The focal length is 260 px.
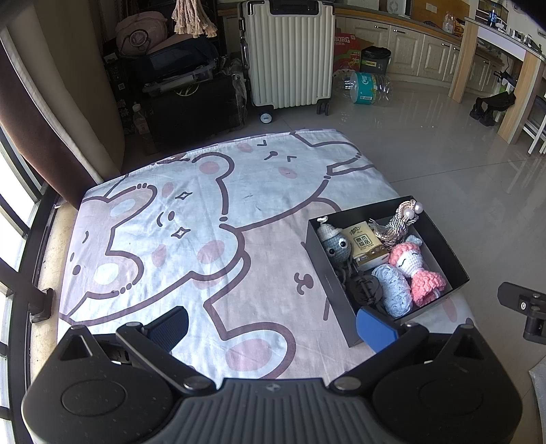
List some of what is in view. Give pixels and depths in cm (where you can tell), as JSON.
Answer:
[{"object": "grey crochet doll", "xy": [336, 244], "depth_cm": 33.9}, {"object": "tissue pack", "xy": [363, 243], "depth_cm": 36.5}, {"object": "white suitcase", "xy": [290, 55], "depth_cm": 76.0}, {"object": "window rail", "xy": [20, 273]}, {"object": "black open box", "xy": [328, 273], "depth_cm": 32.7}, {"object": "pink crochet doll", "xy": [416, 270], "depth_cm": 32.9}]

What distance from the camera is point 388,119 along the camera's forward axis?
1.008m

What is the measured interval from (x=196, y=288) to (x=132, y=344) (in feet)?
1.013

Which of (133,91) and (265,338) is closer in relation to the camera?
(265,338)

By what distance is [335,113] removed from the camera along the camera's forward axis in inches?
40.09

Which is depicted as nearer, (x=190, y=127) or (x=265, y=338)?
(x=265, y=338)

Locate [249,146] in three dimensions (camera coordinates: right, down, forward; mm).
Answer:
(-53, -247, 571)

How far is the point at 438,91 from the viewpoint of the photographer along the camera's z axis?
137.7 centimetres

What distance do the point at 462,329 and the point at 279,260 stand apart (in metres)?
0.326

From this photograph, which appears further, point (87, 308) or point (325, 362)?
point (87, 308)

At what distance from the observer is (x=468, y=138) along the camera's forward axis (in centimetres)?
97.9

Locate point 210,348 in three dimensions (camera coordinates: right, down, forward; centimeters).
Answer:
(-8.5, 13.5, 32.3)

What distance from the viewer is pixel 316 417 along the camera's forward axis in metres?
0.048

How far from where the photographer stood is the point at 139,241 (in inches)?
17.00

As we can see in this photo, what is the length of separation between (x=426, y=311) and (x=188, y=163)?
56.8cm

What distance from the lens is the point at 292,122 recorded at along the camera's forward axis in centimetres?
97.1

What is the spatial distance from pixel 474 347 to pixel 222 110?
98.1 cm

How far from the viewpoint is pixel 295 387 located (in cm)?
5.9
